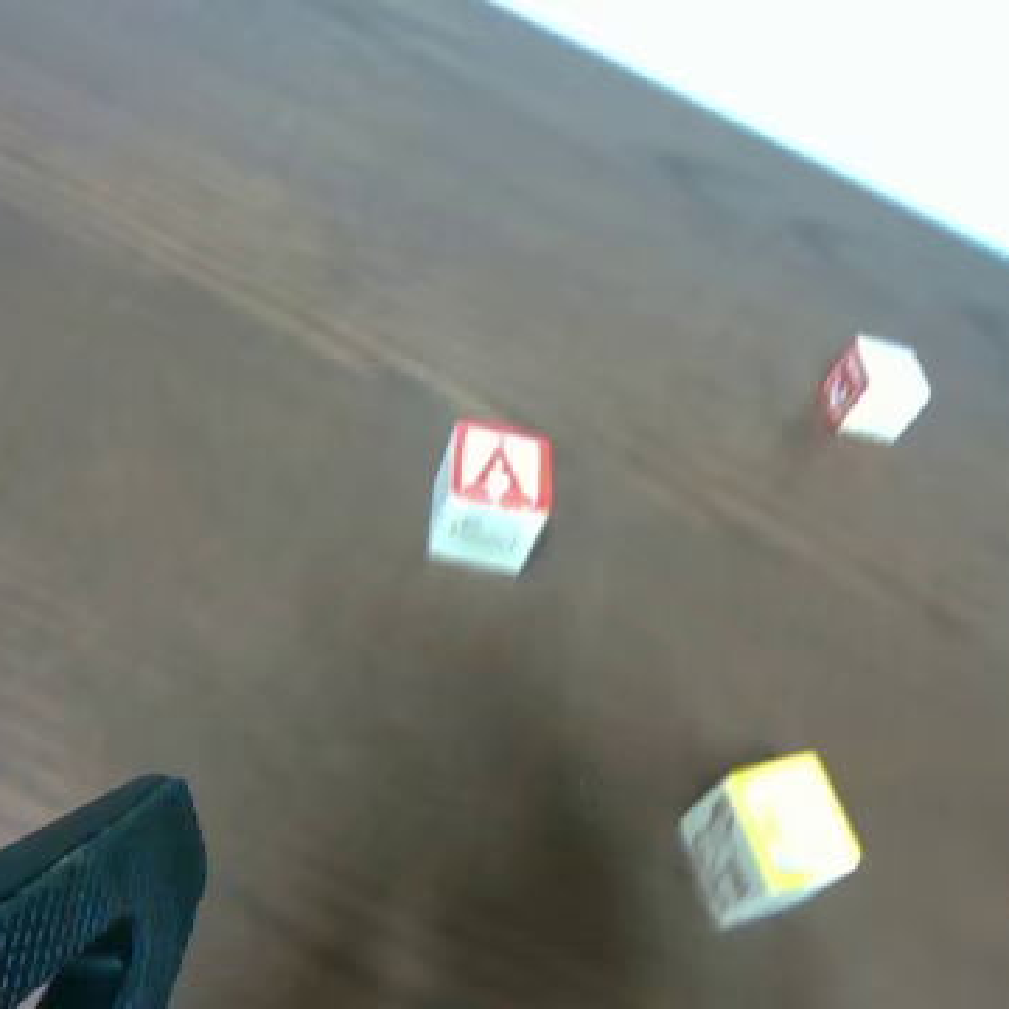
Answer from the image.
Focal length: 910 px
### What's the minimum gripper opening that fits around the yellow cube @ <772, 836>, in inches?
1.7 in wide.

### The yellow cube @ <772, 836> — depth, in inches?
Looks like 8.9 in.

